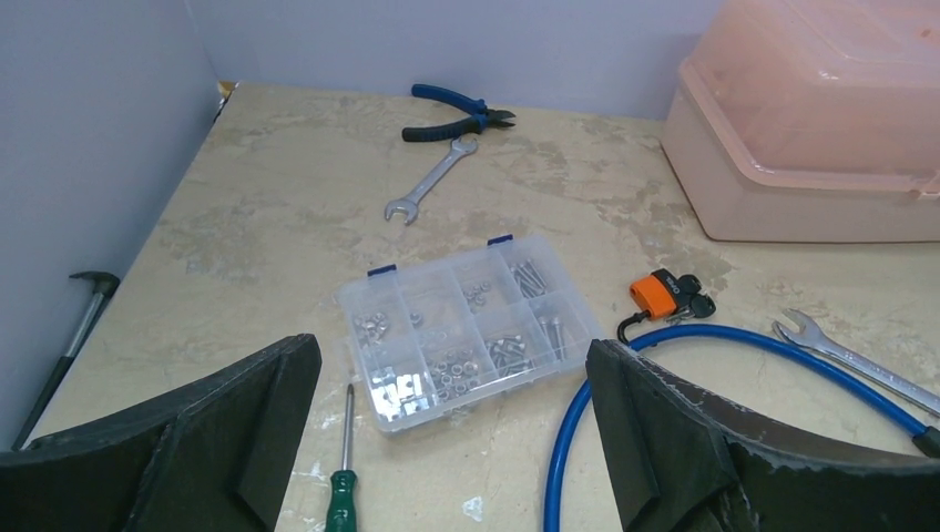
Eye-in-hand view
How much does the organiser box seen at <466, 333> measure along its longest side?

20.7 centimeters

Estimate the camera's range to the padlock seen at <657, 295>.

46.6 centimeters

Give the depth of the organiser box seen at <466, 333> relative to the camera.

39.9 centimeters

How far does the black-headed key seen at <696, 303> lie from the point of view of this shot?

47.1 centimeters

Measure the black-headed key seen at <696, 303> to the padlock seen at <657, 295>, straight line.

4.2 centimeters

